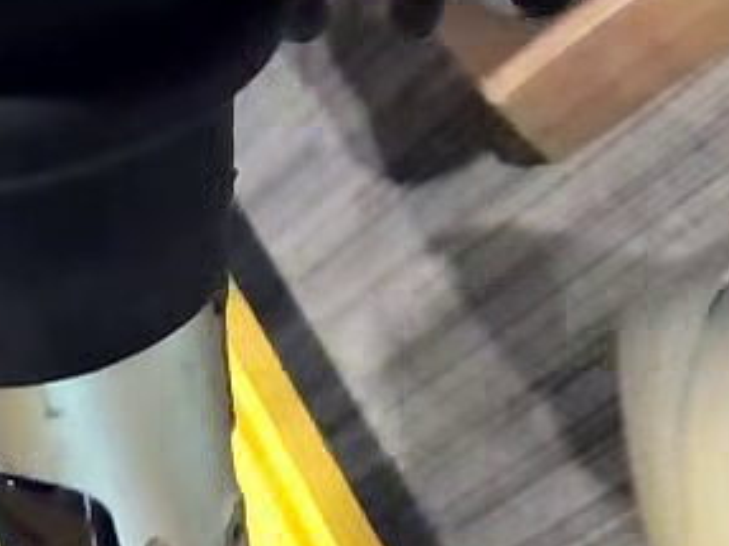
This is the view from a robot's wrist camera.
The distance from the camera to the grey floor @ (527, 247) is 59.3 centimeters.
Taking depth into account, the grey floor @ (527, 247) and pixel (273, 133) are 24.4 centimeters apart.
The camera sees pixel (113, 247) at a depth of 6.2 centimeters.
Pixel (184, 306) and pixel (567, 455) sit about 54.7 centimeters from each other.
